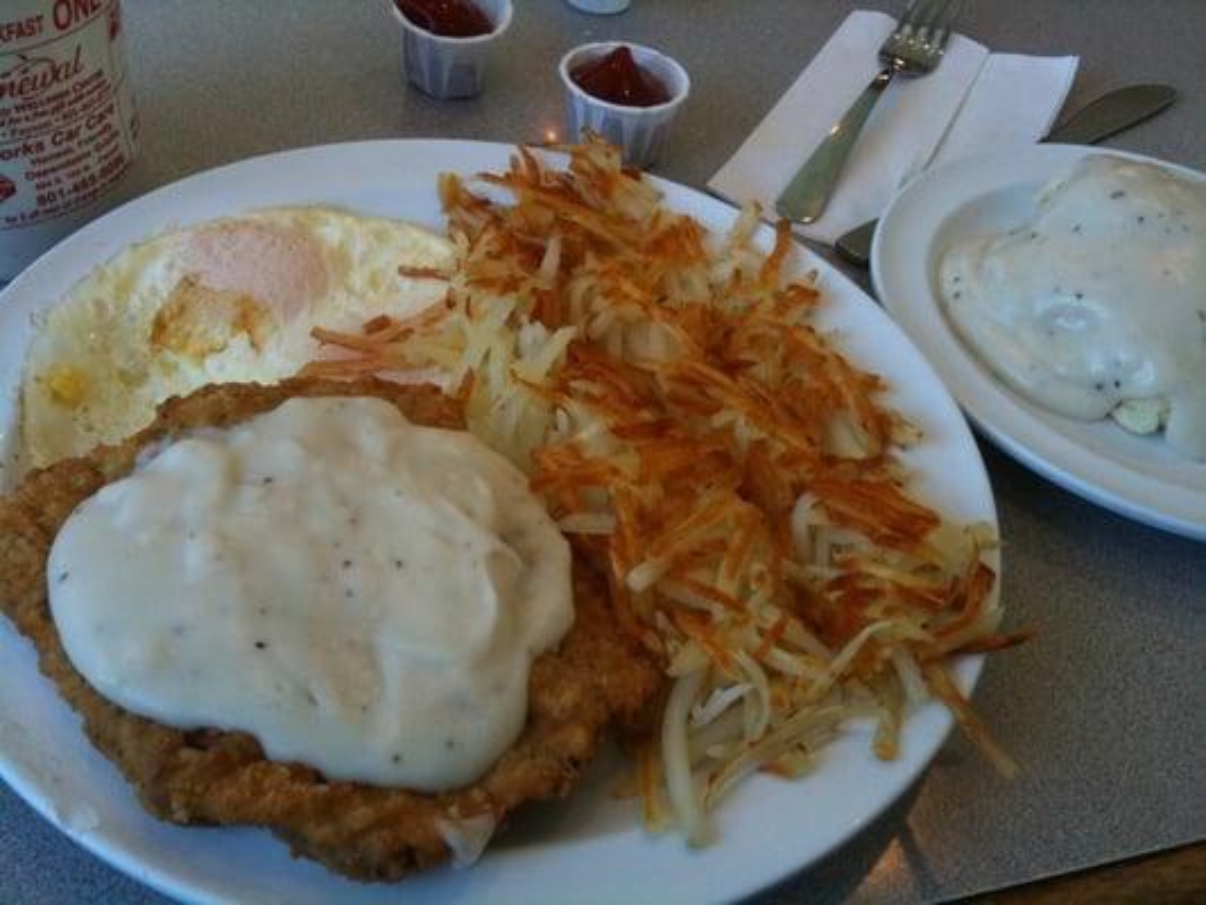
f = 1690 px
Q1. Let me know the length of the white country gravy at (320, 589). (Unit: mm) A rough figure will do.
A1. Roughly 118 mm.

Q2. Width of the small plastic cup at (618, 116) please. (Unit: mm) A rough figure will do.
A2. Roughly 40 mm.

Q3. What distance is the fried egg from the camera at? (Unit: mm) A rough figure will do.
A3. Roughly 467 mm.

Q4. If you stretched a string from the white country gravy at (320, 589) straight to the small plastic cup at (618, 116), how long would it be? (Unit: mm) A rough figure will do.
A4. Roughly 228 mm.

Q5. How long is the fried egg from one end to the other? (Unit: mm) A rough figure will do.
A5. Roughly 122 mm.

